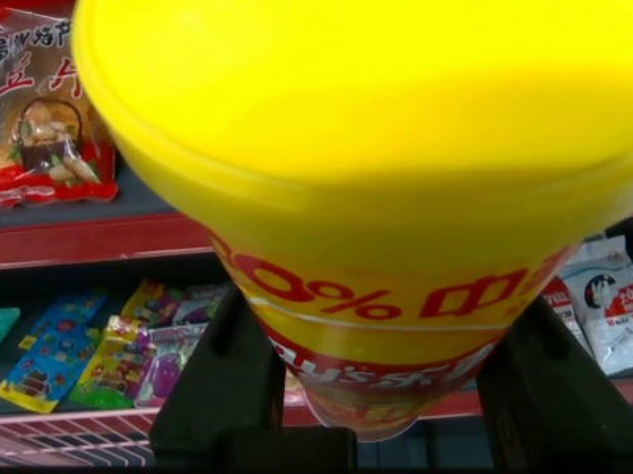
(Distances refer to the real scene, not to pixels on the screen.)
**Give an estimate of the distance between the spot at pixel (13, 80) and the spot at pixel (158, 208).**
8.5 inches

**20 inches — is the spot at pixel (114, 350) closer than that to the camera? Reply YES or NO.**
NO

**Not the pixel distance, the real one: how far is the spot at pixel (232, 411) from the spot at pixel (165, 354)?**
28.2 inches

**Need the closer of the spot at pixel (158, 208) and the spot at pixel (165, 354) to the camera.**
the spot at pixel (158, 208)

